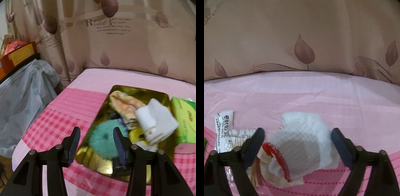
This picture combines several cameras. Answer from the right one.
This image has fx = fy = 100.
If I'm looking through this camera, how far away is the spot at pixel column 375, row 76? I need it in m. Answer in JSON. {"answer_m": 0.223}
Please compute the straight-line distance between the glove at column 306, row 137 and the spot at pixel column 218, row 89. I need it in m. Answer in JSON. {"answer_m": 0.346}
Depth of the glove at column 306, row 137 from the viewer? I need it in m. Answer in JSON. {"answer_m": 0.093}
Tell me if the spot at pixel column 326, row 164 is farther away than the spot at pixel column 275, row 107. Answer in JSON. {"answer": false}
What's the length of the vector from the spot at pixel column 319, row 46 to the spot at pixel column 326, row 164? I need it in m. Answer in JSON. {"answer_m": 0.218}
Need depth of the spot at pixel column 319, row 46 from the camera. I need it in m. Answer in JSON. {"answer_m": 0.191}
